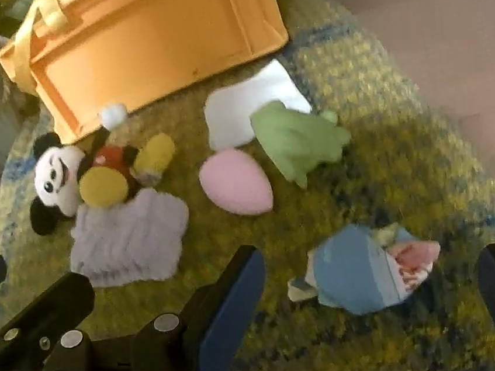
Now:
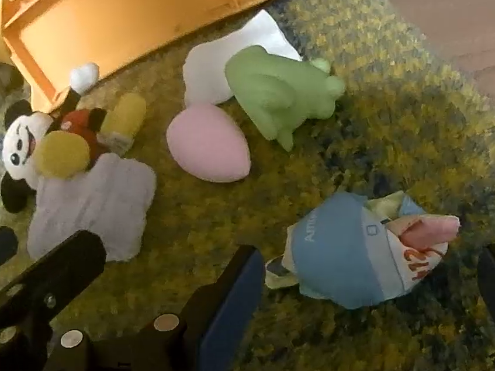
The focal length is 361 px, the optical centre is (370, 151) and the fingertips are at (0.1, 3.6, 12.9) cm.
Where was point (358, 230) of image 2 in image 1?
[364, 253]
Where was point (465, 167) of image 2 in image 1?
[449, 202]
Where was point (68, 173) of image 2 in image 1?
[109, 204]
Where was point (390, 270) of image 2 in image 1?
[388, 284]
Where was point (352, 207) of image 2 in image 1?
[358, 235]
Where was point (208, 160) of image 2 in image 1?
[237, 197]
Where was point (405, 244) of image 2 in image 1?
[400, 263]
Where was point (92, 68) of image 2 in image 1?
[120, 108]
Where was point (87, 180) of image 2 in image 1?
[128, 210]
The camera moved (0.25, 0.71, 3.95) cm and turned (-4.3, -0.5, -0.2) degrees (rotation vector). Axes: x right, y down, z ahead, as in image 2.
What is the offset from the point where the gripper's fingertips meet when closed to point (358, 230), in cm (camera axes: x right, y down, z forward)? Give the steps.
In image 1: (364, 253)
Lens distortion: small
Without the rotation = (364, 253) rotated by (4.3, 0.5, 0.2) degrees = (367, 224)
Parallax in x = 367 - 358 = 9 px, too small to triangulate
Depth ≈ 11.6 cm
Right of the camera = (x - centre x) × depth / focal length = (358 - 370) × 11.6 / 361 = -0.4 cm
Down from the camera = (y - centre y) × depth / focal length = (230 - 151) × 11.6 / 361 = 2.5 cm
Offset = (right, down, depth) - fingertips = (-0.4, 2.5, 11.6) - (0.1, 3.6, 12.9) = (-0.5, -1.1, -1.3) cm
Would closing now pinch that exact spot? maybe
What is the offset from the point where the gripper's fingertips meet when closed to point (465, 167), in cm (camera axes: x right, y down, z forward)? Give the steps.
In image 1: (449, 202)
Lens distortion: too large to triangulate
Depth ≈ 16.3 cm
Right of the camera = (x - centre x) × depth / focal length = (465 - 370) × 16.3 / 361 = 4.3 cm
Down from the camera = (y - centre y) × depth / focal length = (167 - 151) × 16.3 / 361 = 0.7 cm
Offset = (right, down, depth) - fingertips = (4.3, 0.7, 16.3) - (0.1, 3.6, 12.9) = (4.2, -2.9, 3.4) cm
Would closing now pinch that exact spot? no
